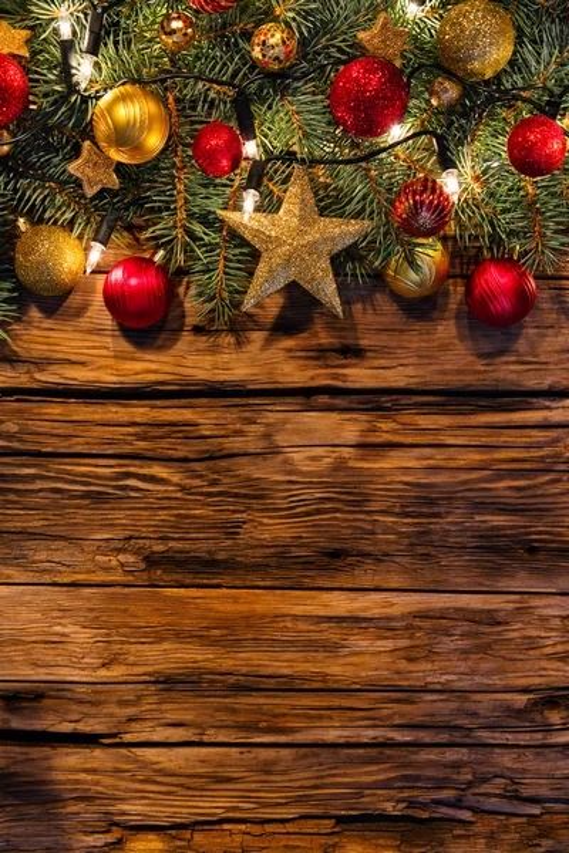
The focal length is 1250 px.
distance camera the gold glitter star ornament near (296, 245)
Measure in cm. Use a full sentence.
The gold glitter star ornament near (296, 245) has a depth from the camera of 97.4cm.

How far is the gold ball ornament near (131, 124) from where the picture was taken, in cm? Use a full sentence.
The gold ball ornament near (131, 124) sits 93.0cm from the camera.

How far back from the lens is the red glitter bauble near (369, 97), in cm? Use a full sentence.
The red glitter bauble near (369, 97) sits 91.3cm from the camera.

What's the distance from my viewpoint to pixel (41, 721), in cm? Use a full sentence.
Pixel (41, 721) is at a depth of 105.6cm.

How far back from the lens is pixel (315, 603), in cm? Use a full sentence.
The image puts pixel (315, 603) at a depth of 105.2cm.

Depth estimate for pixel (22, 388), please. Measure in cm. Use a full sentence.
Relative to the camera, pixel (22, 388) sits at a depth of 104.8cm.

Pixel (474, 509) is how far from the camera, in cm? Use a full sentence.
Measured from the camera, pixel (474, 509) is 104.9cm away.

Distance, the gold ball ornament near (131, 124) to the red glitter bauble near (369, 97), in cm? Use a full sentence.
Measured point to point, the gold ball ornament near (131, 124) and the red glitter bauble near (369, 97) are 17.8cm apart.

